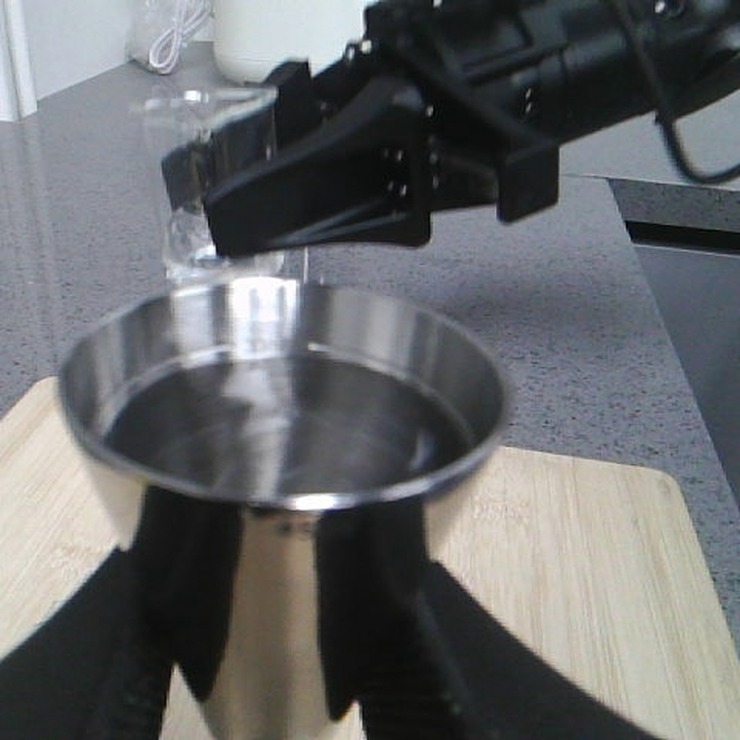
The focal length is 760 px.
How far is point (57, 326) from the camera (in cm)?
43.9
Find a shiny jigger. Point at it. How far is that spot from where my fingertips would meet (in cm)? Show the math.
Where the fingertips would meet: pixel (269, 555), depth ≈ 11.6 cm
Shiny jigger: pixel (276, 430), depth ≈ 10.4 cm
Forward = object depth − fingertip depth = 10.4 − 11.6 = -1.2 cm
Right of the fingertips ≈ 0.1 cm
Down from the fingertips ≈ -2.0 cm
Distance = √(forward² + right² + down²) = √((-1.2)² + 0.1² + (-2.0)²) = 2.3 cm
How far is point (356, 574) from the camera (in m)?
0.070
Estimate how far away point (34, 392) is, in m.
0.350
